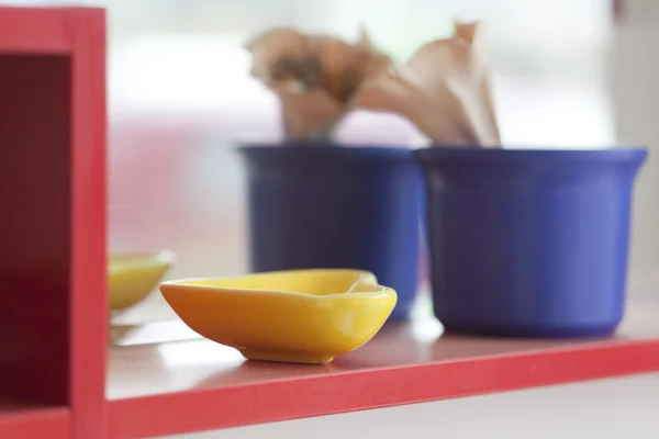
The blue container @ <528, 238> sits 31.7 inches from the camera.
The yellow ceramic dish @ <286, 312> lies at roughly 28.5 inches from the camera.
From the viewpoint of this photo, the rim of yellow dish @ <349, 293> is 28.9 inches away.
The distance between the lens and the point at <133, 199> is 36.0 inches.
